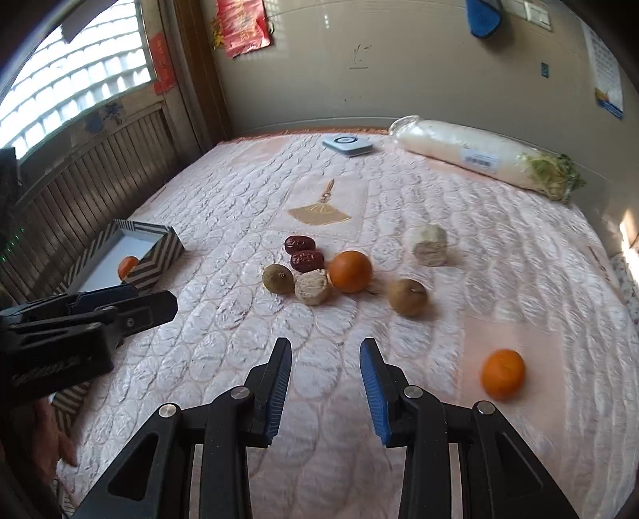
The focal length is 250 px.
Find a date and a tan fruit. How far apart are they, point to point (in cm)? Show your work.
Date: pixel (307, 260), depth ≈ 20.6 cm
Tan fruit: pixel (407, 296), depth ≈ 15.8 cm
Offset across the image ≈ 7.5 cm
Depth offset = 20.6 - 15.8 = 4.8 cm
Distance = √(offset across the image² + depth offset²) = √(7.5² + 4.8²) = 8.9 cm
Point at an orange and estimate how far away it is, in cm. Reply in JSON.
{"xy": [504, 368], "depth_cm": 11.0}
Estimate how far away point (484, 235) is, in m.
0.214
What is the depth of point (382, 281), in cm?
19.6
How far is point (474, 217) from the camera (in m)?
0.235
